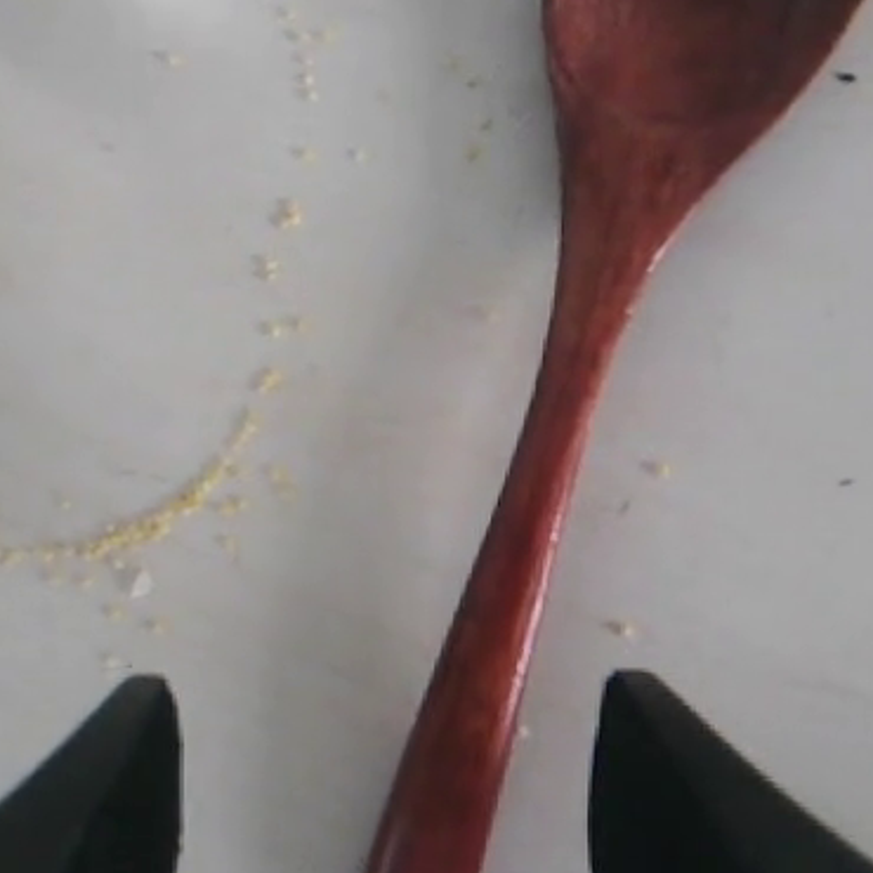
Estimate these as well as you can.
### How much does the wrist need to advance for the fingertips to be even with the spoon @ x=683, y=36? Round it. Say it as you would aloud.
Six centimetres.

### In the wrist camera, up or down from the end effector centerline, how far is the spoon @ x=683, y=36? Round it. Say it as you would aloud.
Up seven centimetres.

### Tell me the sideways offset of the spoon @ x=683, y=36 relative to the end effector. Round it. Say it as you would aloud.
Right four centimetres.

